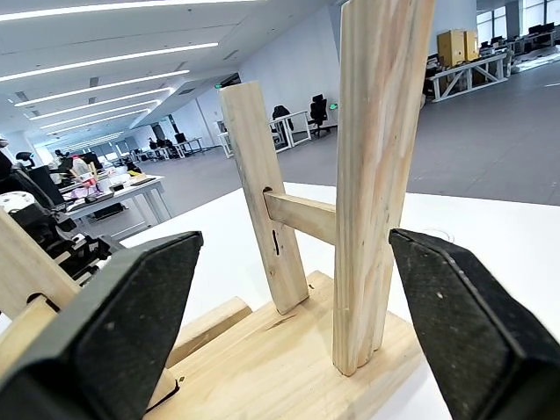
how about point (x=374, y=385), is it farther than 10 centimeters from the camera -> Yes
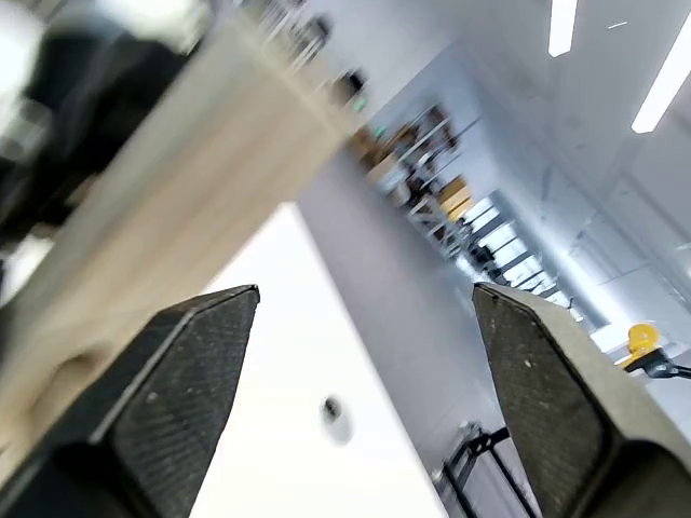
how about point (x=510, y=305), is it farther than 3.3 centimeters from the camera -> Yes
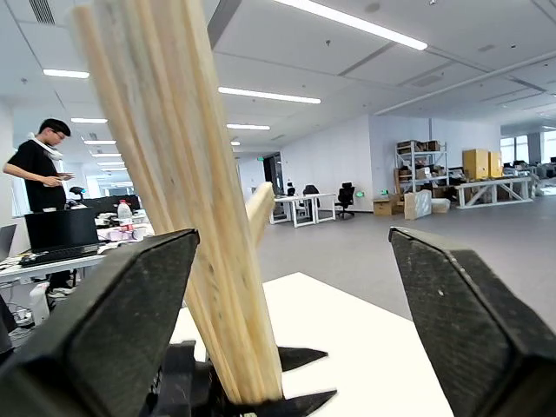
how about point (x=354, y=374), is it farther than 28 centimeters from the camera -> Yes
